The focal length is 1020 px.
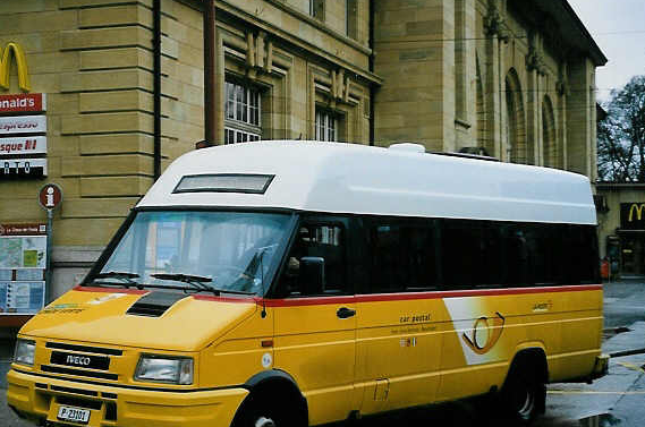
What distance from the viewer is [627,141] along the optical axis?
7821 centimetres

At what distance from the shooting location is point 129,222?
900cm

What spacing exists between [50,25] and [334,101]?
10467 millimetres

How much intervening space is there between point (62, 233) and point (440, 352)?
10.2m

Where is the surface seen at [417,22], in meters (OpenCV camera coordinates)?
(2.87, -5.79, 31.27)

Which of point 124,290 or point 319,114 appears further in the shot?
point 319,114

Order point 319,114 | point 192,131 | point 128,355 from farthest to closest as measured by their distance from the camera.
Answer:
point 319,114
point 192,131
point 128,355

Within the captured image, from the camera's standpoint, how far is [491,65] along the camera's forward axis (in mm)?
40744

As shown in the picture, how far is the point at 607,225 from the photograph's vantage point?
62.8 metres

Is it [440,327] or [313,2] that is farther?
[313,2]

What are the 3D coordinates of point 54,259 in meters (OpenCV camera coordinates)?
(-4.76, 0.82, 18.03)

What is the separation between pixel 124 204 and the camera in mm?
17884

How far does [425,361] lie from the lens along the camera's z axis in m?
9.54

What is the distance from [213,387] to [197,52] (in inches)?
522

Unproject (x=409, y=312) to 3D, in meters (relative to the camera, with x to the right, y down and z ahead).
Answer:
(0.80, 0.90, 9.37)

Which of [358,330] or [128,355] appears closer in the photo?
[128,355]

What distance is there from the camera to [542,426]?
1093 centimetres

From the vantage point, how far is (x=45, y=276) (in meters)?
17.7

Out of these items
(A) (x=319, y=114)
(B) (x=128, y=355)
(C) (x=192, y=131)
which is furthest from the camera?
(A) (x=319, y=114)

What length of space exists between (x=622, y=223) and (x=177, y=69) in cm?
4809

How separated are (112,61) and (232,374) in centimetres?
1150

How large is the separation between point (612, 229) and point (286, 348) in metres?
57.4

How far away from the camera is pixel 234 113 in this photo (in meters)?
22.4
